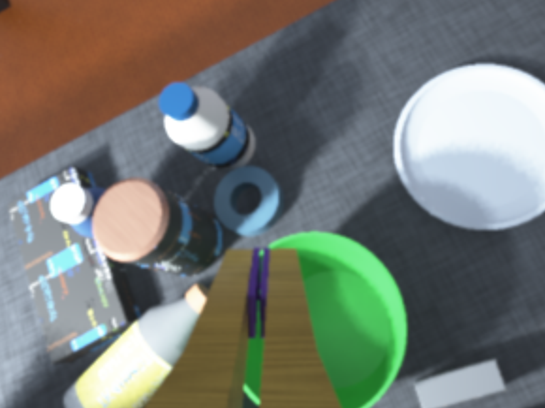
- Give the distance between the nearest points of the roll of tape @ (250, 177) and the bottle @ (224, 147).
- 0.7 cm
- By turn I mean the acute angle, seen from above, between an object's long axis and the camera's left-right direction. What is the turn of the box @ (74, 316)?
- 65 degrees
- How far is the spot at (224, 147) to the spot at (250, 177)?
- 4.3 cm
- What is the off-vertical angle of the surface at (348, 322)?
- 90 degrees
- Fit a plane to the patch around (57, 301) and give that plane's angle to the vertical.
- 90 degrees
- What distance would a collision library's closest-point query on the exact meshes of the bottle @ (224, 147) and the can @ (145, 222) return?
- 4.1 cm
